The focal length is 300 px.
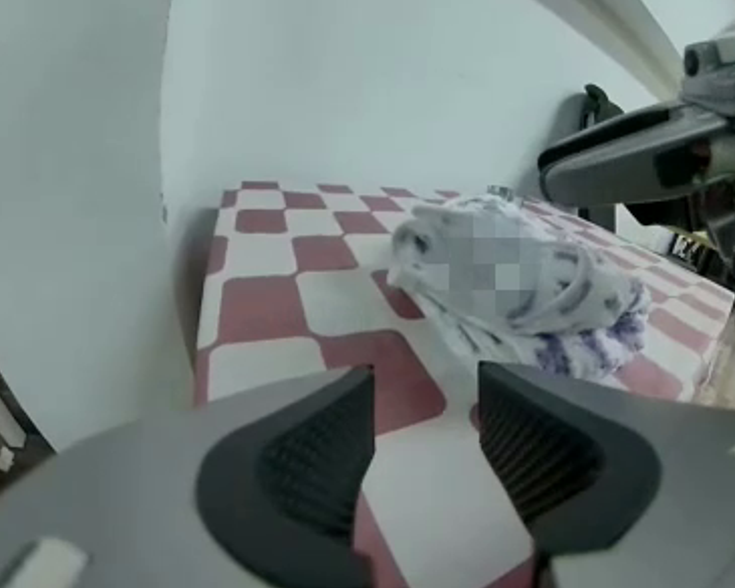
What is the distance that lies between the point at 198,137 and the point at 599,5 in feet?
4.044

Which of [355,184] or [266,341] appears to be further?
[355,184]

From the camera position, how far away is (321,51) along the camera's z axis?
45.9cm

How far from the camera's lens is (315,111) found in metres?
0.525

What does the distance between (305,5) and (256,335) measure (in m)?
0.571

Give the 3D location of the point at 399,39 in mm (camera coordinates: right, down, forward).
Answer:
(47, -519, 480)

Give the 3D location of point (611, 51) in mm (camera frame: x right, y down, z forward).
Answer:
(863, -837, 628)

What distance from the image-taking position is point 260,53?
43.3 centimetres

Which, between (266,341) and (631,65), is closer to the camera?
(266,341)

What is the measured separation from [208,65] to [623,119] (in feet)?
2.013

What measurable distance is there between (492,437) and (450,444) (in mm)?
67

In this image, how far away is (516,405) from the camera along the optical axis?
0.298ft

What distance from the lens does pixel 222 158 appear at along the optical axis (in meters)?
0.523

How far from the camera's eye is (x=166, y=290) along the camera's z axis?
17.63 inches

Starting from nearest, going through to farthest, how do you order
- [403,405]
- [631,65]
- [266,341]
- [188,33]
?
1. [403,405]
2. [266,341]
3. [188,33]
4. [631,65]

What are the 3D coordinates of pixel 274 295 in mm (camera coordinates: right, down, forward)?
(-80, 2, 267)

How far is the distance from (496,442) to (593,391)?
1.66 inches

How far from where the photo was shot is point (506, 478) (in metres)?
0.101

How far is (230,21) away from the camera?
1.256 ft

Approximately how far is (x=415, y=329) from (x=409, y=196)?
0.409 meters

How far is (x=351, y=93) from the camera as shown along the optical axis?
52.4 centimetres

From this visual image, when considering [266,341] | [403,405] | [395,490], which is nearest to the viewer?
[395,490]

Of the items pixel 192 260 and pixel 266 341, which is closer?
pixel 266 341
